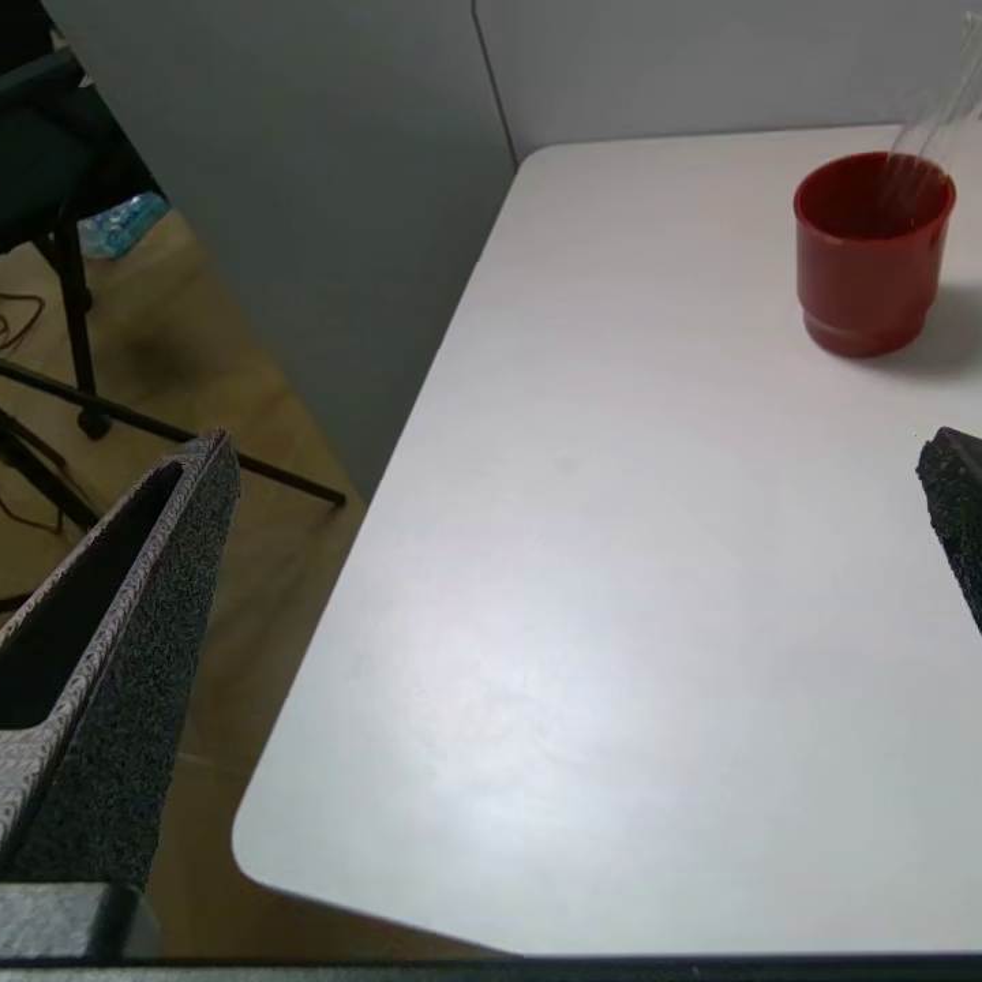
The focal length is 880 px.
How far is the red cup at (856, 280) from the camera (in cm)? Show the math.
Physical size ≈ 11.4 cm
Edge pixels: (841, 355), (884, 152)
Size in pixels = √((884 − 841)² + (355 − 152)²) = 208 px
Distance = focal length × physical size ÷ size in pixels = 880 × 11.4 ÷ 208 = 48.2 cm
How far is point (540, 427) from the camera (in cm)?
54.6
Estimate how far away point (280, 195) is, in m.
0.901
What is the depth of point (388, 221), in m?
0.891
